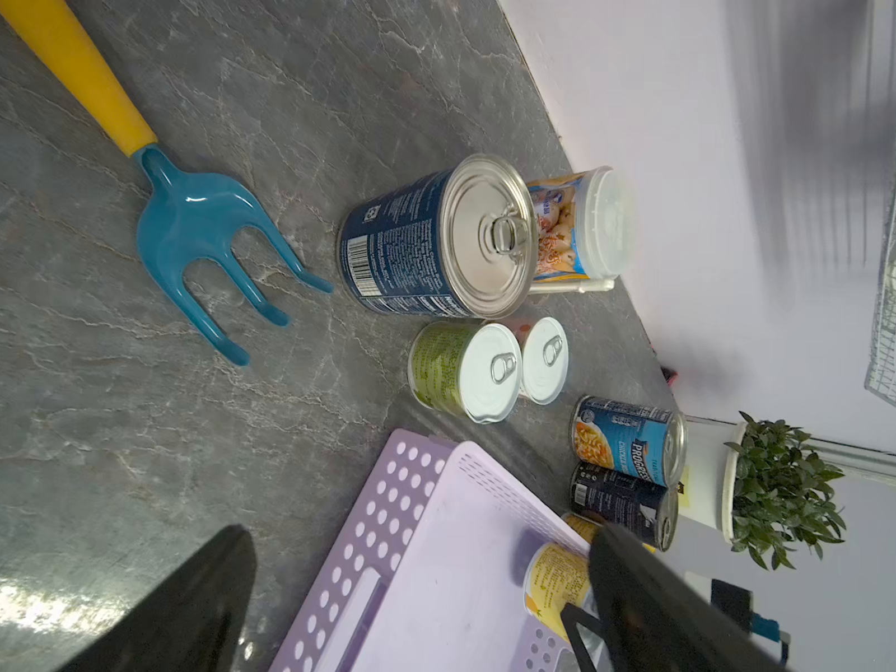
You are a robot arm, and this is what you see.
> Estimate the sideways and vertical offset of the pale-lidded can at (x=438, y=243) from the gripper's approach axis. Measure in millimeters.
12 millimeters to the right; 38 millimeters up
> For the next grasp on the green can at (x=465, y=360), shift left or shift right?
right
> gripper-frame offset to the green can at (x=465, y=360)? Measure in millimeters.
36 millimeters to the right; 54 millimeters down; 174 millimeters forward
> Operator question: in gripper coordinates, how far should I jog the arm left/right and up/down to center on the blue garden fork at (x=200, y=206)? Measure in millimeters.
118 millimeters to the left; 52 millimeters up
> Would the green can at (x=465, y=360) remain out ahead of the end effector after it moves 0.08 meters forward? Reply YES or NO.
YES
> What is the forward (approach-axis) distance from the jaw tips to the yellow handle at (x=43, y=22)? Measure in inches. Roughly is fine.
5 inches
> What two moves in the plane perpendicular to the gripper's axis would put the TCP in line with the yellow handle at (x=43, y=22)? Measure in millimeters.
158 millimeters to the left; 125 millimeters up
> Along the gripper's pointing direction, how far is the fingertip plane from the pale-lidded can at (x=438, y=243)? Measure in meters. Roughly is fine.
0.13 meters
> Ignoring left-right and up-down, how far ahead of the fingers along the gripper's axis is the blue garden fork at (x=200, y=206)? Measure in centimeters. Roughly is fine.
15 centimeters
